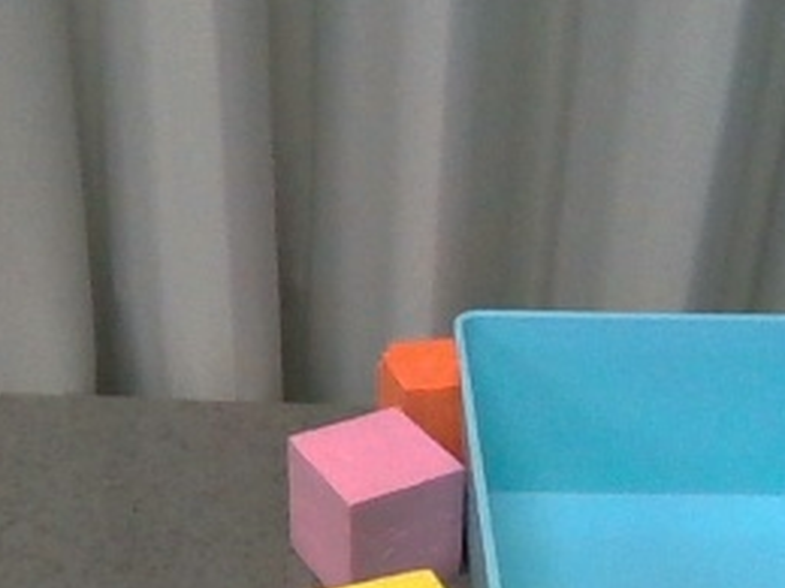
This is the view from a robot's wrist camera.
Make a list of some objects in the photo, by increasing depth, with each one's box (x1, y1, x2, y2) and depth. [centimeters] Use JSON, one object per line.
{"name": "pink cube", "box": [287, 407, 465, 588], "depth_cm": 50.5}
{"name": "orange cube", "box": [377, 338, 465, 461], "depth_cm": 59.1}

